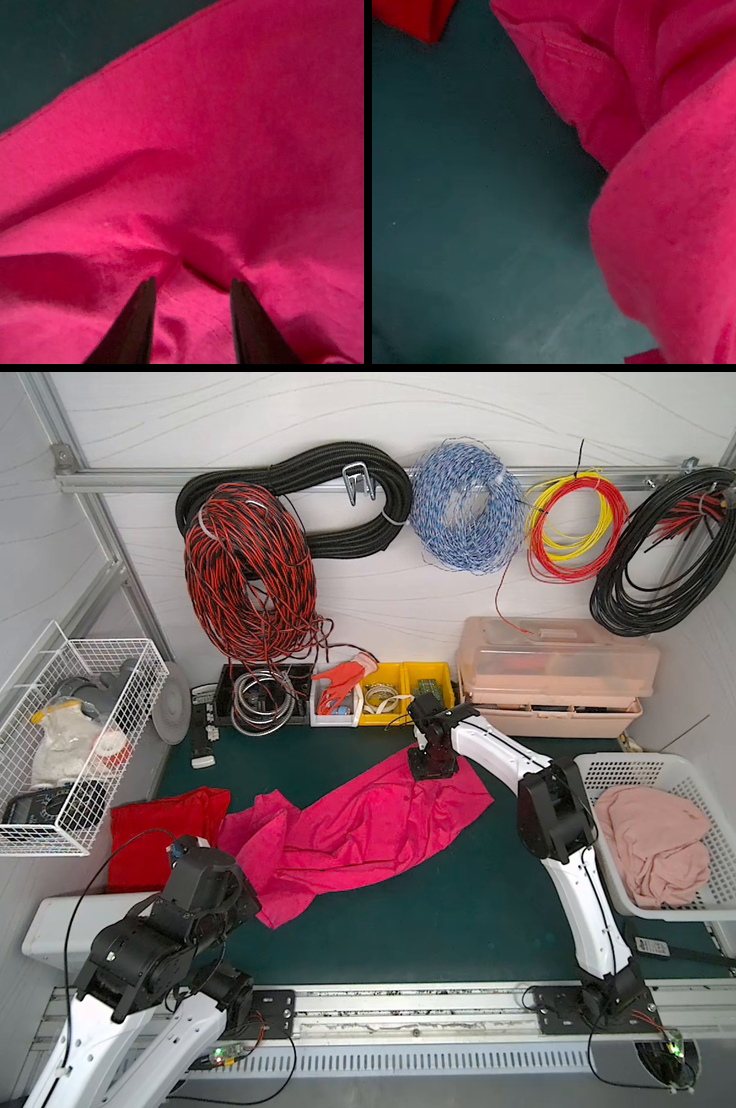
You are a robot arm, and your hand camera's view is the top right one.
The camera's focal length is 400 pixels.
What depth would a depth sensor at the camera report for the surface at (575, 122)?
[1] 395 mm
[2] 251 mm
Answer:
[2]
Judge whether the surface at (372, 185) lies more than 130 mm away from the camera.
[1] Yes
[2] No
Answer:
[1]
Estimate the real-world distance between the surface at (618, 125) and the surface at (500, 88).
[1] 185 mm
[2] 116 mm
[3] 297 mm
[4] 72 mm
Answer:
[4]
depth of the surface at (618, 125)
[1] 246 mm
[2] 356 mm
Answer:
[1]
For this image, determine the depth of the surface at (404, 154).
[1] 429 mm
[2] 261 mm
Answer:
[2]
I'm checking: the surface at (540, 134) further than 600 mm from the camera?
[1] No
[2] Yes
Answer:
[1]
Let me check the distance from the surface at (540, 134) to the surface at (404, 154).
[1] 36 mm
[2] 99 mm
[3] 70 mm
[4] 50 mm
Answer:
[3]
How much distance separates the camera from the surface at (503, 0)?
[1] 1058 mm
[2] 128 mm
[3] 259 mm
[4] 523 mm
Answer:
[3]
